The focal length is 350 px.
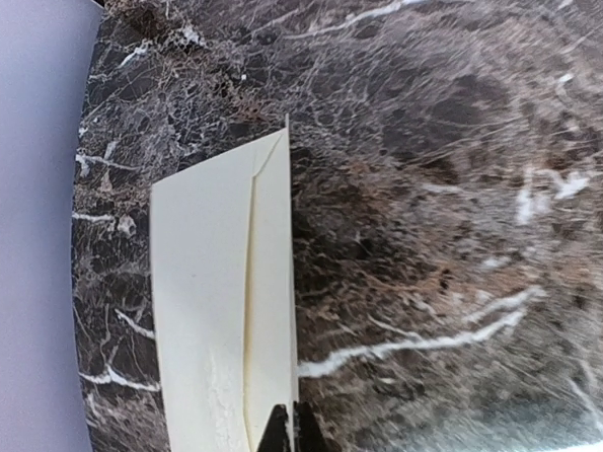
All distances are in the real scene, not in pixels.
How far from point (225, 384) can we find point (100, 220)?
0.134 m

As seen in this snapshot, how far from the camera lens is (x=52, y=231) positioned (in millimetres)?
223

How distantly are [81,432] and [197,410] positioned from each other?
0.467ft

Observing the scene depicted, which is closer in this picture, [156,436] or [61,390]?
[156,436]

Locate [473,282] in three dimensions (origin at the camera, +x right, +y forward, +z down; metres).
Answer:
(0.077, 0.142, 0.025)

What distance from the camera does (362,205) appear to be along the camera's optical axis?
0.158m

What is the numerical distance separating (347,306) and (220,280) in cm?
6.3

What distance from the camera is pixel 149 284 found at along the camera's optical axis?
188 mm

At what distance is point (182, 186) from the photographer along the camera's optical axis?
7.20 inches

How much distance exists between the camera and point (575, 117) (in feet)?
0.428

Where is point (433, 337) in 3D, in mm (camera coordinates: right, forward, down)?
(60, 145, 50)

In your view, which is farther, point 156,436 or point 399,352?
point 156,436

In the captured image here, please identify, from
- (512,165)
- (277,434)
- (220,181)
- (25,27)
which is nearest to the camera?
(277,434)

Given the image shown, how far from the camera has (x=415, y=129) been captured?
0.154 m

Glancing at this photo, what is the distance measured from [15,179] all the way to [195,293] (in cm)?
17.6

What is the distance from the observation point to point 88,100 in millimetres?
219

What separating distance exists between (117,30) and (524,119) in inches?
11.16

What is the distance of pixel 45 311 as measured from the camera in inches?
8.16

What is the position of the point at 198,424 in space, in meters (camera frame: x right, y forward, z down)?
(-0.057, 0.168, 0.111)

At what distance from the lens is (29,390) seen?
181 millimetres

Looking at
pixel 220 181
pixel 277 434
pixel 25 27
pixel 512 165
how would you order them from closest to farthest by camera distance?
pixel 277 434
pixel 512 165
pixel 220 181
pixel 25 27

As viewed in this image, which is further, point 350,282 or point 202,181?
point 202,181

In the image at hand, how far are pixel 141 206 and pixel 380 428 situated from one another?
181mm
